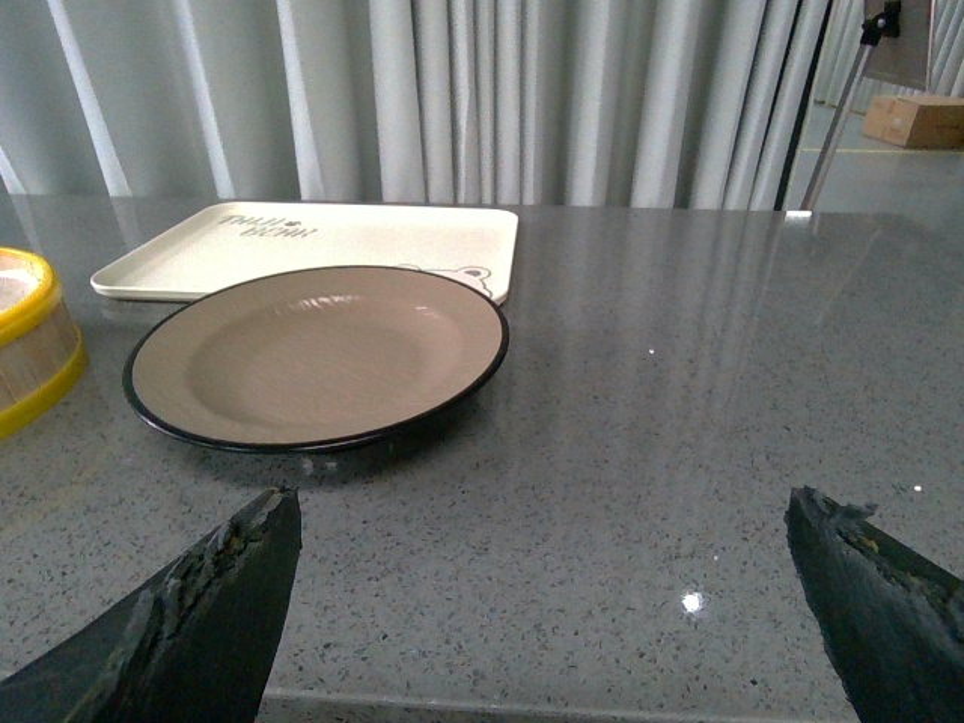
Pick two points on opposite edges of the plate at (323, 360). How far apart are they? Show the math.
Real size ~ 21.6 cm
Edge pixels: (126, 363), (503, 354)
Size in the image = sqrt((503 - 126)**2 + (363 - 354)**2) = 377 px
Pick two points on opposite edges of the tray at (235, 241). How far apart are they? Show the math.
Real size ~ 38.2 cm
Edge pixels: (133, 251), (512, 252)
Size in the image = sqrt((512 - 133)**2 + (252 - 251)**2) = 379 px
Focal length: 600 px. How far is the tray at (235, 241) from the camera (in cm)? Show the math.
Depth = focal length * real size / size in the image = 600 * 38.2 / 379 = 60.5 cm
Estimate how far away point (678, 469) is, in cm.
33.6
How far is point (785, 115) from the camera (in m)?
0.712
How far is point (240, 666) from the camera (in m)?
0.081
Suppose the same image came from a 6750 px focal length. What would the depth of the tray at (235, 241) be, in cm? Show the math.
Depth = focal length * real size / size in the image = 6750 * 38.2 / 379 = 680.3 cm
